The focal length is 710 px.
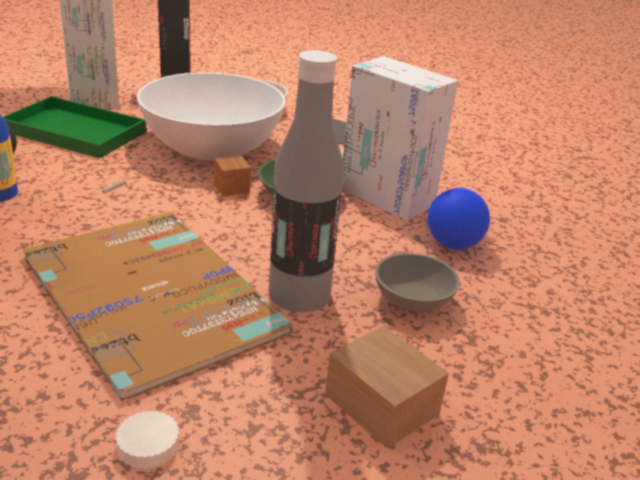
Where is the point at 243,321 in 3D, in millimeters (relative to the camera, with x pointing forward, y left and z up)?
(627, 67, -72)

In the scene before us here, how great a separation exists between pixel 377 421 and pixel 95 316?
26.2cm

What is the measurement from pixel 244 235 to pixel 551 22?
126.1 cm

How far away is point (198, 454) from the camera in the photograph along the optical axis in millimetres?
508

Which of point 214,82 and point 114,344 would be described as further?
point 214,82

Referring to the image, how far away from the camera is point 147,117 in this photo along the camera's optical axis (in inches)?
34.33

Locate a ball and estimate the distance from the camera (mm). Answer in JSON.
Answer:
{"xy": [458, 218], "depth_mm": 735}

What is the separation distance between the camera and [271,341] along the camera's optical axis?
0.620m

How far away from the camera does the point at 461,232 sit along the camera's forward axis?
0.738m

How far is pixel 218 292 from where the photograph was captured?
2.167 ft

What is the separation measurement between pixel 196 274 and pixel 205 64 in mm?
666

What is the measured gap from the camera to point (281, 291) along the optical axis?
25.75 inches

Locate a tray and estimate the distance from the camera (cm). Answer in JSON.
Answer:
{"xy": [75, 126], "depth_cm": 97.2}

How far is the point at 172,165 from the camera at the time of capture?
90.0cm

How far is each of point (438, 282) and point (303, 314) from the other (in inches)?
5.53

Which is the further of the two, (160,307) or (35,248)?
(35,248)

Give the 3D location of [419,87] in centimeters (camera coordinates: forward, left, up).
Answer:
(75.0, -10.5, 16.0)

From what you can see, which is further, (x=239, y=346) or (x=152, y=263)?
(x=152, y=263)

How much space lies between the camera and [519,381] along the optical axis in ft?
1.973
